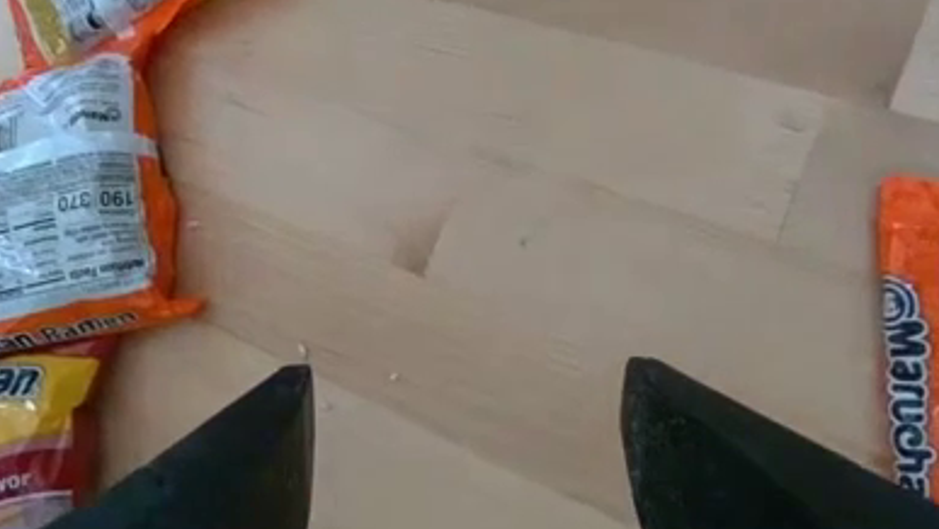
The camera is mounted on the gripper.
### If air were blown at the orange packet at (20, 205) from the outside inward toward the photo's middle, which way would the orange packet at (20, 205) be pushed, left or right?
Right.

### I want to add a text label beside the orange packet at (20, 205) on its side facing the gripper. Should it go to the left or right of the orange packet at (20, 205)?
Right.

